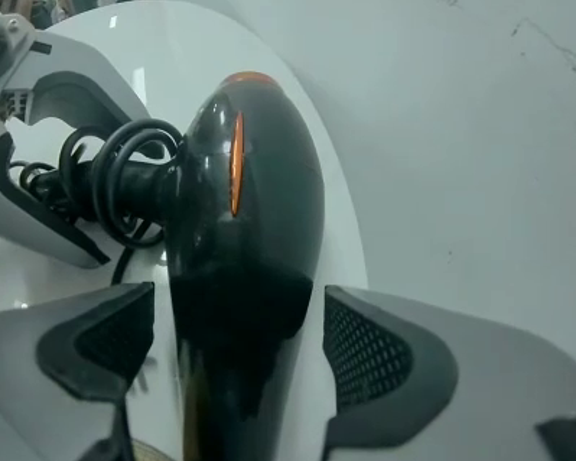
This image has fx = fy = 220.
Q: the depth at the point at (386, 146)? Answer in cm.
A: Maybe 21.1 cm.
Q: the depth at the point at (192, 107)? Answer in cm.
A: Approximately 21.8 cm.
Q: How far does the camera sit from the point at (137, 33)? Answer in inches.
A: About 10.7 in.
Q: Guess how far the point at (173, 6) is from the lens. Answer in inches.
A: Around 13.5 in.
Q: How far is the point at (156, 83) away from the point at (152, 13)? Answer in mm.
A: Best guess: 392 mm.
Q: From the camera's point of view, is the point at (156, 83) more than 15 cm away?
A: Yes
